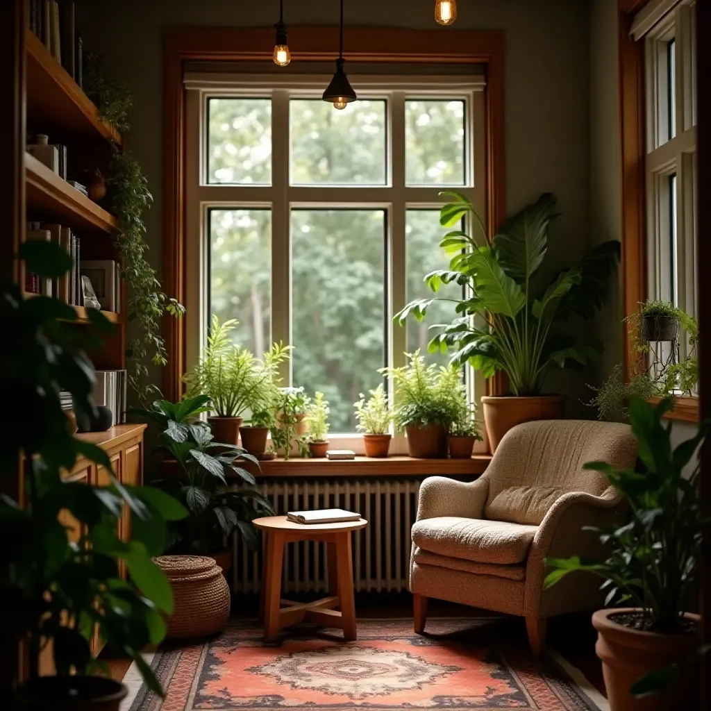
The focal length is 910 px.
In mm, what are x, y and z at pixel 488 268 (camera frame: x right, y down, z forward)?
(672, -441, 4613)

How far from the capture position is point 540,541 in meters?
3.77

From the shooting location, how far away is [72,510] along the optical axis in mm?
2158

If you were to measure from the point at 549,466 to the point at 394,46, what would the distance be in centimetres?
245

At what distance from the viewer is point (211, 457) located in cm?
444

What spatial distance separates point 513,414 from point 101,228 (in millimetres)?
2291

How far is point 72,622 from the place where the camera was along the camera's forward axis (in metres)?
3.33

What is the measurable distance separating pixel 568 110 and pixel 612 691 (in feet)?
11.2

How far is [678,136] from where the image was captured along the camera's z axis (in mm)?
4180

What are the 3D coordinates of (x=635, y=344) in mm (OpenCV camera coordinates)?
(1310, -50, 4266)

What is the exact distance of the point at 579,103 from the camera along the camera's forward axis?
17.0ft

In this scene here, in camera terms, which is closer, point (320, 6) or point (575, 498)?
point (575, 498)

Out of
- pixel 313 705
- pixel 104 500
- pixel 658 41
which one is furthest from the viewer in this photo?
pixel 658 41

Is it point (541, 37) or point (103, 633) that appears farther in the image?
point (541, 37)

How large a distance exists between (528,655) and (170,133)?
325 centimetres

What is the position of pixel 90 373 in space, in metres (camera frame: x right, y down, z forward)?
(-0.63, 0.04, 2.18)

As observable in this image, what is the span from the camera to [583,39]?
5.17 meters

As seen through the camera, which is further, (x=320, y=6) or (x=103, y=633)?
(x=320, y=6)

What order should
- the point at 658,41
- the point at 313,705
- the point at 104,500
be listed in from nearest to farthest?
the point at 104,500 → the point at 313,705 → the point at 658,41

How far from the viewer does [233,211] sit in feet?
17.1

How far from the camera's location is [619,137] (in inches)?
184

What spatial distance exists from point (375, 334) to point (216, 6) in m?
2.03

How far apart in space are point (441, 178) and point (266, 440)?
1.82 meters
